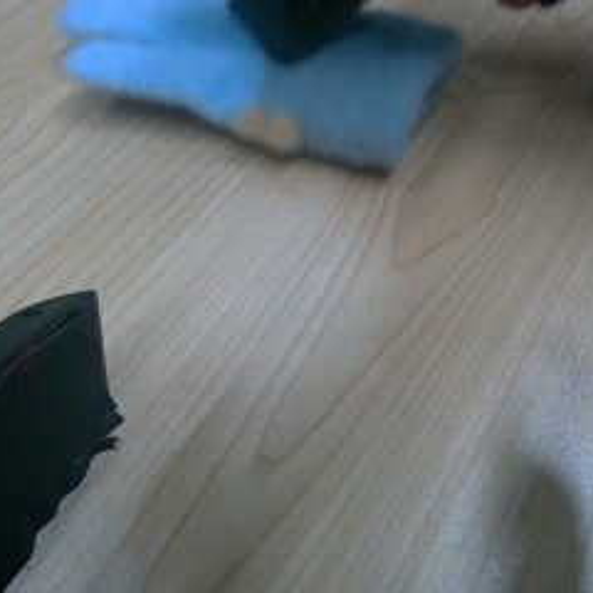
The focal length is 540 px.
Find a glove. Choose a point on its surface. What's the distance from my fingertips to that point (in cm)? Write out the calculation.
Where the fingertips would meet: at (362, 327), depth ≈ 11.2 cm
Glove: at (342, 105), depth ≈ 14.2 cm
Forward = object depth - fingertip depth = 14.2 - 11.2 = 3.0 cm
Right of the fingertips ≈ -0.2 cm
Down from the fingertips ≈ -5.7 cm
Distance = √(forward² + right² + down²) = √(3.0² + (-0.2)² + (-5.7)²) = 6.4 cm
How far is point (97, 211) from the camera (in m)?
0.145
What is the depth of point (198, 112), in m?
0.156
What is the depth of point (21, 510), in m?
0.067
